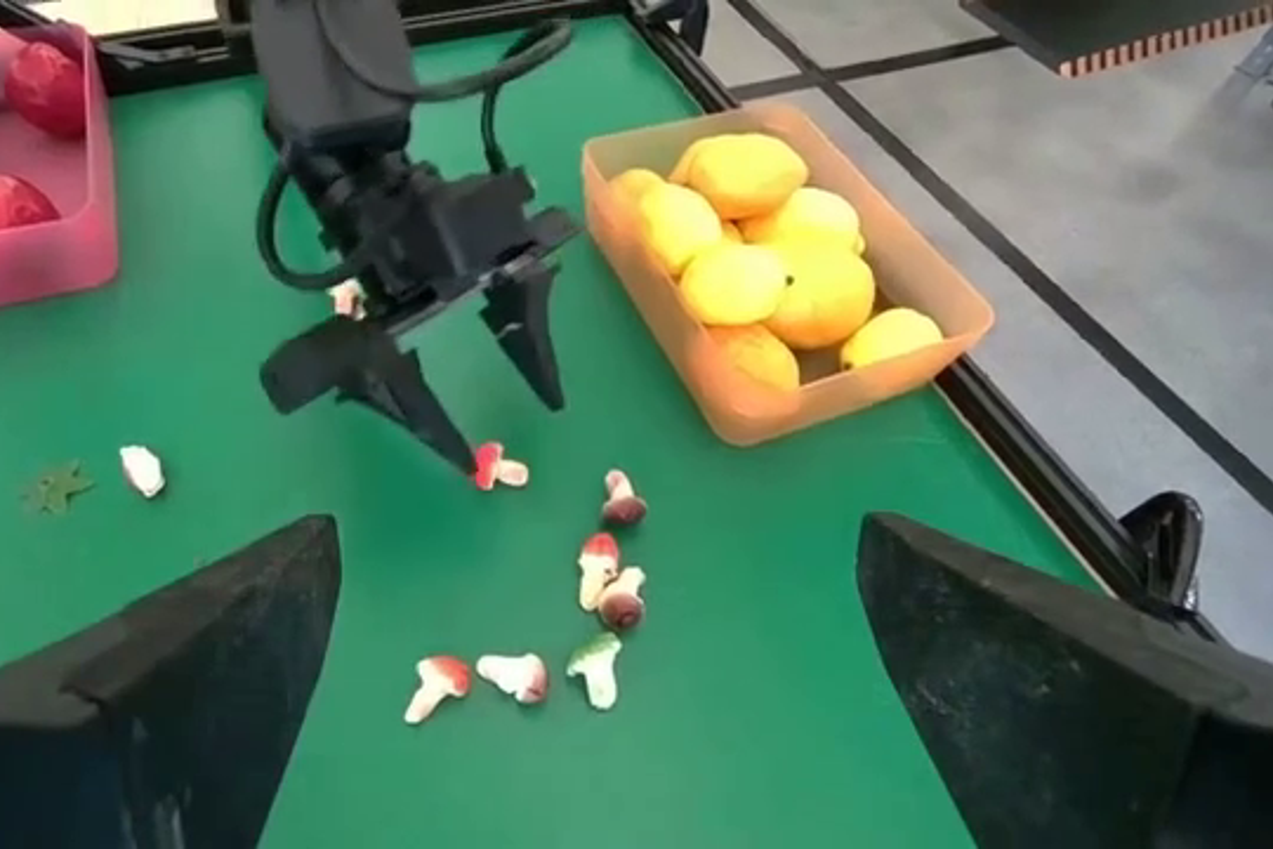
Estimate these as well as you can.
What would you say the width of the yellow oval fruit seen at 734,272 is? 6.2 cm
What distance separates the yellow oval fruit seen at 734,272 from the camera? 46.3 cm
